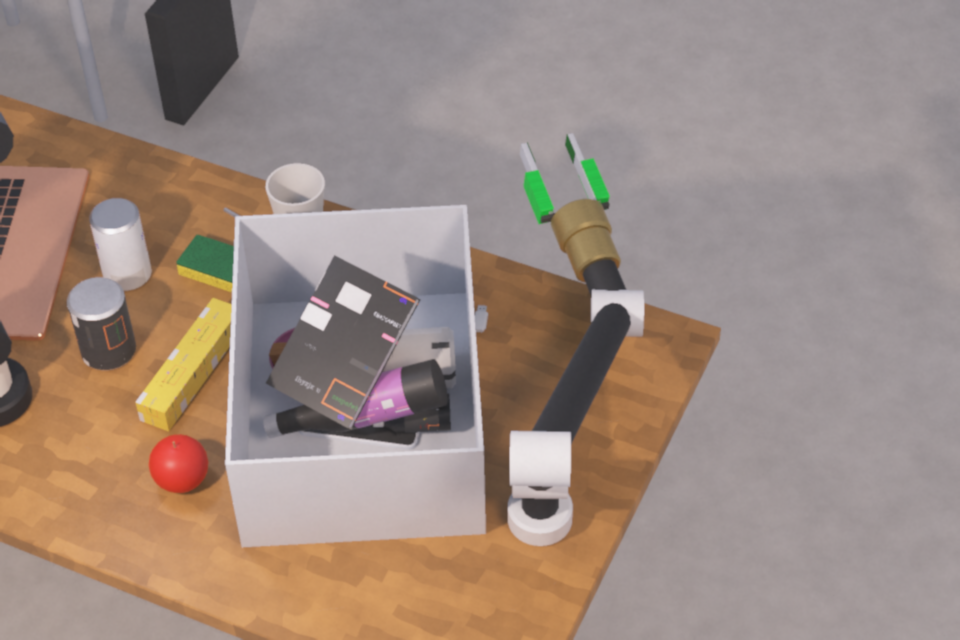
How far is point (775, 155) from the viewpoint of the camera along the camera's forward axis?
381.8 centimetres

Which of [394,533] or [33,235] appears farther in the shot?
[33,235]

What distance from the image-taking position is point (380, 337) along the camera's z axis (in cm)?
235.8

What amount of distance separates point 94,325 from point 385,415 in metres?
0.41

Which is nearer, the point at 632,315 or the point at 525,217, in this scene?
the point at 632,315

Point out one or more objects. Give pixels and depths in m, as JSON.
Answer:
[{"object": "box", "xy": [187, 367], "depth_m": 2.484}]

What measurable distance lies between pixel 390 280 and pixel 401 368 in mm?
240

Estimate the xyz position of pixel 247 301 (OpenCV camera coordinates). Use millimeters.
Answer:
(-307, -24, 2528)

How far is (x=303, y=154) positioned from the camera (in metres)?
3.84

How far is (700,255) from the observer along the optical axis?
3.64m

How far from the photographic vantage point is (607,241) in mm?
2497

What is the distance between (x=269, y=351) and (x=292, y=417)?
14.5cm

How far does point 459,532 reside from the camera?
234.9 cm

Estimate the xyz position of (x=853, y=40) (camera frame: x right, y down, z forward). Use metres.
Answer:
(0.789, -0.590, 4.040)

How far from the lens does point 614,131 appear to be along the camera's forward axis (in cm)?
387.1

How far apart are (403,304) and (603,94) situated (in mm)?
1682

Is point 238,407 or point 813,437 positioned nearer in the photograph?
point 238,407

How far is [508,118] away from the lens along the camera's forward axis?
3901 millimetres
